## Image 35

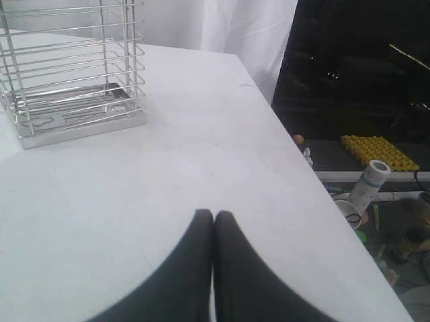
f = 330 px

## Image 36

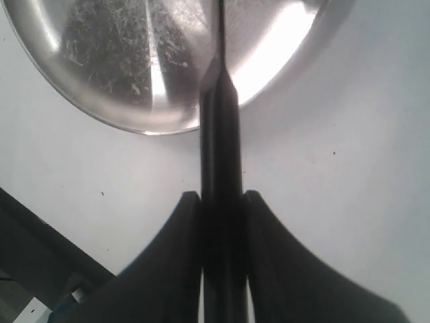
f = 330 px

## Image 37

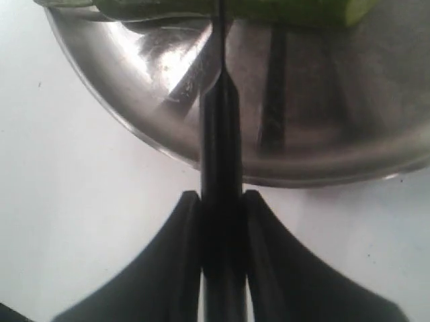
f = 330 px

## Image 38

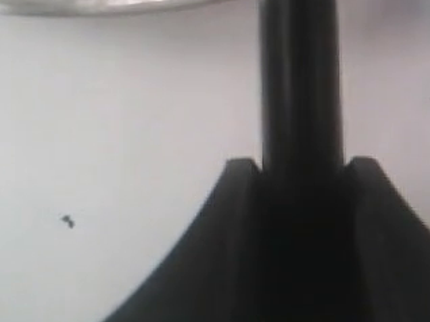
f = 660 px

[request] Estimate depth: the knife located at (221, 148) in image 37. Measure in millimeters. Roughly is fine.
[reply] Around 104 mm
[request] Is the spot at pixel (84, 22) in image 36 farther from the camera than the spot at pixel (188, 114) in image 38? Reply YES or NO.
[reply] YES
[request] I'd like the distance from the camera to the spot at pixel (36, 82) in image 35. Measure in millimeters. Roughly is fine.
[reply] Around 552 mm
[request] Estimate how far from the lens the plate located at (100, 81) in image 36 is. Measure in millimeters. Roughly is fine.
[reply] Around 269 mm
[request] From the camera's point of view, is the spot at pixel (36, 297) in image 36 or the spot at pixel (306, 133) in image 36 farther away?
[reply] The spot at pixel (36, 297) in image 36
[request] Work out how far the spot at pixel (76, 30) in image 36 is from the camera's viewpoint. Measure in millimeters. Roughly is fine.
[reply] Around 270 mm
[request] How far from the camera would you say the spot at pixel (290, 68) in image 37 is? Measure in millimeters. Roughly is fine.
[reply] Around 160 mm
